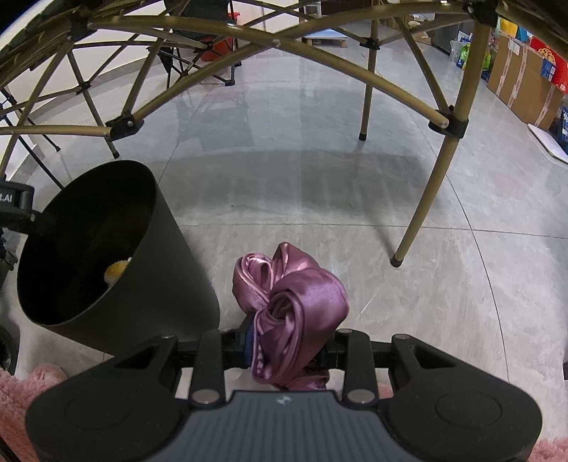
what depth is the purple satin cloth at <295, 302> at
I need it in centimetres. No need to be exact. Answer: 10 centimetres.
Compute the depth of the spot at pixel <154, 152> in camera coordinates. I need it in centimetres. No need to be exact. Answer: 72 centimetres.
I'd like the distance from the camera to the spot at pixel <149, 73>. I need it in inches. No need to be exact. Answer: 50 inches.
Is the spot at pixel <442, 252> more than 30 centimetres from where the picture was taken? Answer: Yes.
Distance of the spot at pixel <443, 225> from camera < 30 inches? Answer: Yes.
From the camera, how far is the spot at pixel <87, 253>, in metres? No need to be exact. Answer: 0.33 metres.
